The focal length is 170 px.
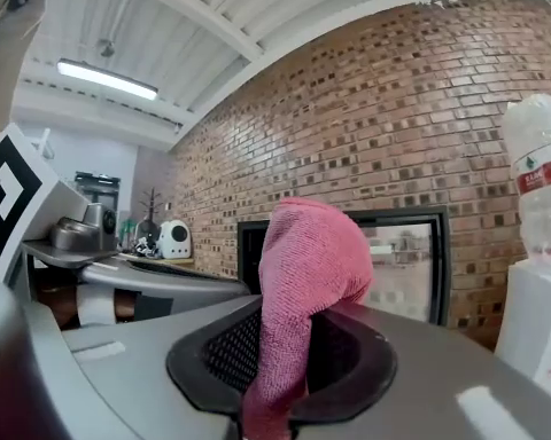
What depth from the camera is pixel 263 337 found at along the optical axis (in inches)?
3.44

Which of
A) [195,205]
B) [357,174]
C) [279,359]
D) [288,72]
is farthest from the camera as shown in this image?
[195,205]

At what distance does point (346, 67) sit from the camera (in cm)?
90.2

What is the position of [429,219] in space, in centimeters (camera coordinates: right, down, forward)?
(41.5, 0.2, 37.1)

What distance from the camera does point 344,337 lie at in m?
0.07

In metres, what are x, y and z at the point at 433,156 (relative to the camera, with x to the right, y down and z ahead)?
(0.726, -0.289, 0.595)

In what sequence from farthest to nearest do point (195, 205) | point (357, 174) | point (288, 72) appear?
point (195, 205) > point (288, 72) > point (357, 174)

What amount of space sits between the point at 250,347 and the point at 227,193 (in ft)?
5.06

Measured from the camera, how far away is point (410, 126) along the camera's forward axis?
2.166 ft

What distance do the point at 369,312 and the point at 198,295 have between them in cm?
9.7

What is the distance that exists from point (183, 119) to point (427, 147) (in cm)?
310.9

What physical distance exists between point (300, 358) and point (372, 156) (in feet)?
3.10

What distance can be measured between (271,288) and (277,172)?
3.795 ft

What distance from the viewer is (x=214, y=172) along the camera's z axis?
174.2 cm

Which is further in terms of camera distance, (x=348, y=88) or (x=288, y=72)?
(x=288, y=72)

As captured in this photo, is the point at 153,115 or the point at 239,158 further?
the point at 153,115

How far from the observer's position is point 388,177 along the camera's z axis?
2.392ft

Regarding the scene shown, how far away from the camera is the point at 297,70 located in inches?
46.57

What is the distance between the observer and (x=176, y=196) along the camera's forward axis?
7.847 ft

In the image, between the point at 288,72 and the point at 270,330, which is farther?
the point at 288,72

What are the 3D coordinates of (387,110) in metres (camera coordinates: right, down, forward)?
(0.604, -0.593, 0.735)

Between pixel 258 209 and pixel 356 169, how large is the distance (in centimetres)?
71.8

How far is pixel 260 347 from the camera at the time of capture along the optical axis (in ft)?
0.29
